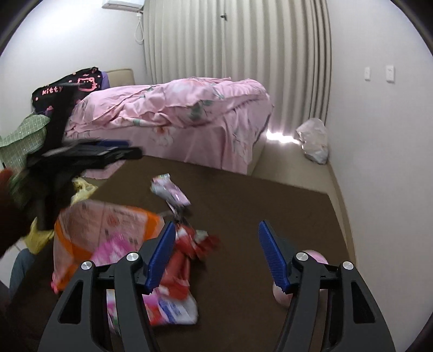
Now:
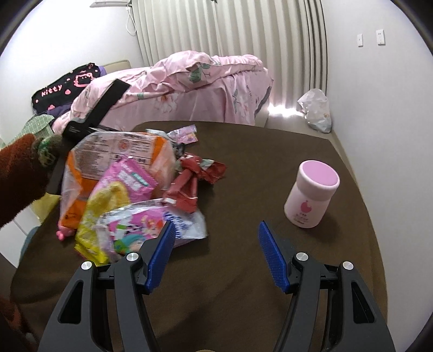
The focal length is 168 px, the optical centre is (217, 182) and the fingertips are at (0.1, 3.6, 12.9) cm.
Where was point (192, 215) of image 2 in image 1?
[184, 300]
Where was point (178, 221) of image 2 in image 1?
[171, 307]
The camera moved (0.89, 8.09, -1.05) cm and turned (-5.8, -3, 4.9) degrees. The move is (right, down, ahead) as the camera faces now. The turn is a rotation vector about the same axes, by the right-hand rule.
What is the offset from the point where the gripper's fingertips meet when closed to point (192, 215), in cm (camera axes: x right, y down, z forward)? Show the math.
In image 1: (184, 300)
Lens distortion: too large to triangulate
Depth by eye: about 17.0 cm
Right of the camera = (x - centre x) * depth / focal length = (192 - 217) * 17.0 / 168 = -2.5 cm
Down from the camera = (y - centre y) * depth / focal length = (215 - 182) * 17.0 / 168 = 3.3 cm
From the fingertips = (right, down, depth) - fingertips = (-2.5, 3.3, 17.0) - (0.1, 3.6, 12.9) = (-2.6, -0.3, 4.1) cm
Between the fingers? no
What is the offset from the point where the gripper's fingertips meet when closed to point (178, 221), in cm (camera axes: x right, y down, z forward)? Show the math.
In image 1: (171, 307)
Lens distortion: too large to triangulate
Depth by eye: about 16.0 cm
Right of the camera: about -3.9 cm
Down from the camera: about 3.8 cm
From the fingertips = (right, down, depth) - fingertips = (-3.9, 3.8, 16.0) - (0.1, 3.6, 12.9) = (-4.0, 0.2, 3.1) cm
Between the fingers? no
